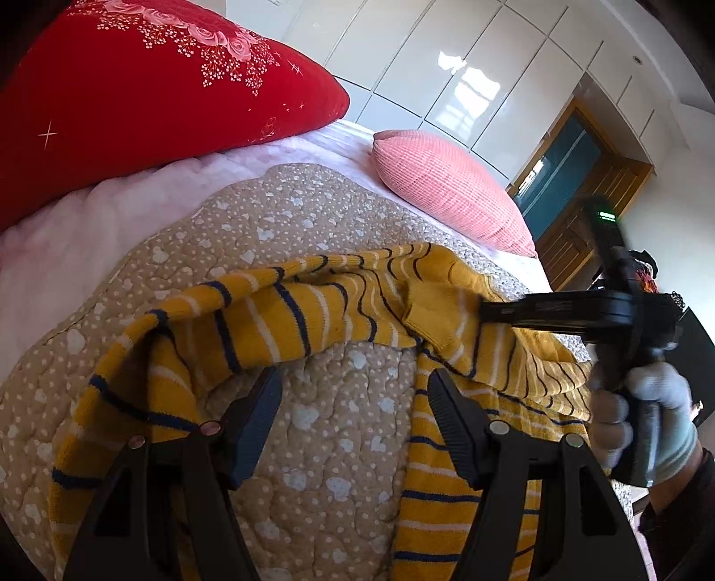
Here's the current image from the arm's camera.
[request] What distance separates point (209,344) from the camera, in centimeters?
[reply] 12.4 centimeters.
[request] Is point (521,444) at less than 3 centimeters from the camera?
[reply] No.
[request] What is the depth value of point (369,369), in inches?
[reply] 7.8 inches.
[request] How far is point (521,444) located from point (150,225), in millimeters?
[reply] 277 millimeters.
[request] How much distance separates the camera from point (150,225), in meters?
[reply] 0.184 meters.
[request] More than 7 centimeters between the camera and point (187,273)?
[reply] Yes.
